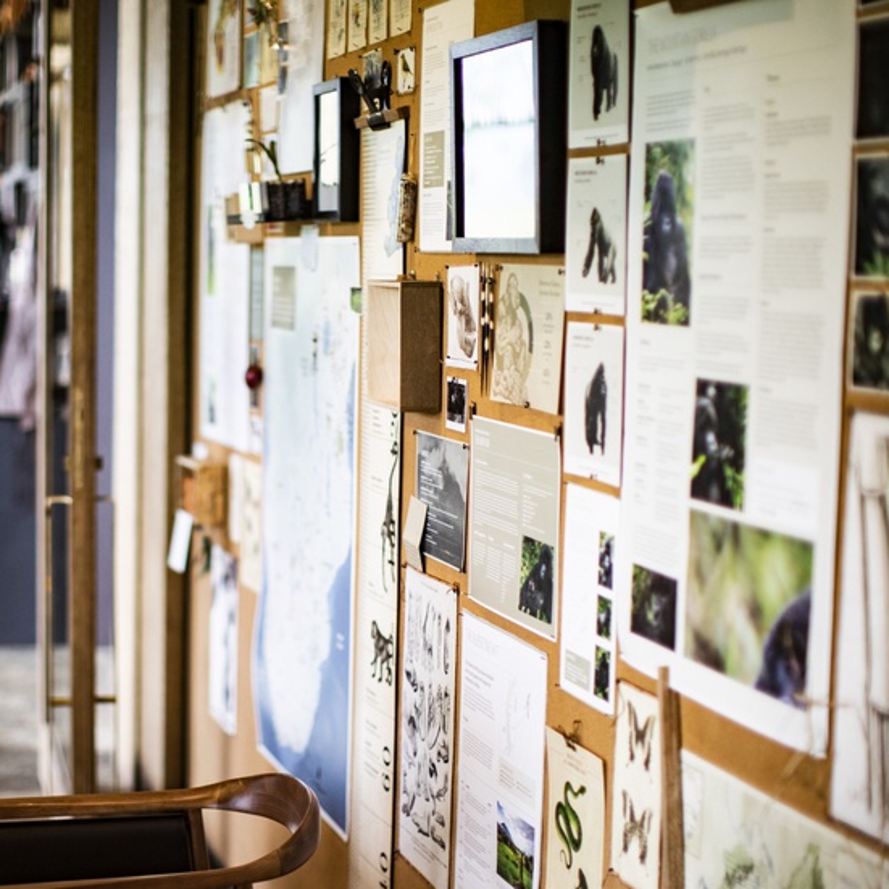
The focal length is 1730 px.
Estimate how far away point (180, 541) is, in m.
4.520
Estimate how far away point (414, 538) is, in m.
3.023
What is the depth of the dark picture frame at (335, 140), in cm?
324.2
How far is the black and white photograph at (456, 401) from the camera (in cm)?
284.0
